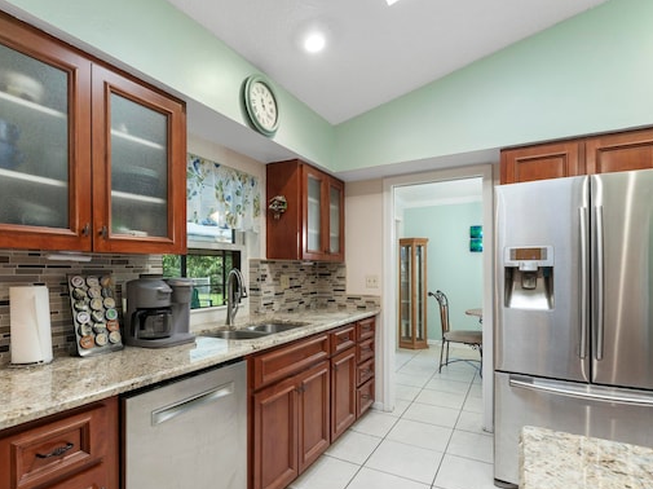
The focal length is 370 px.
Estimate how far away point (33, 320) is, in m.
1.38
